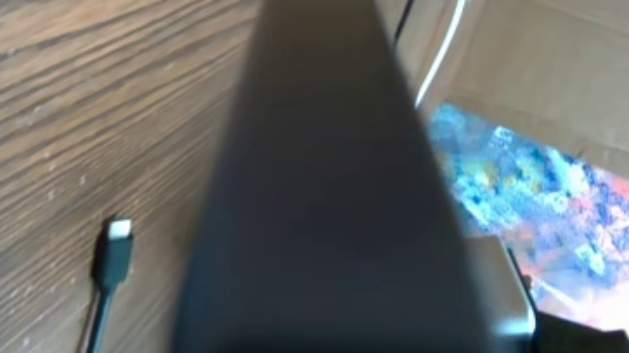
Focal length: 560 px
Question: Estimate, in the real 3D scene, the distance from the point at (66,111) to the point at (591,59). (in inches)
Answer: 34.7 in

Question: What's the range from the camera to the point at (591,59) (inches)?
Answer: 34.4 in

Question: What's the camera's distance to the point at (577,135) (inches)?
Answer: 36.8 in

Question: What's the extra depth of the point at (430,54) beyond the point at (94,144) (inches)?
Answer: 19.3 in

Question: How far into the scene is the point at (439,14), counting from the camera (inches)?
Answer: 23.6 in

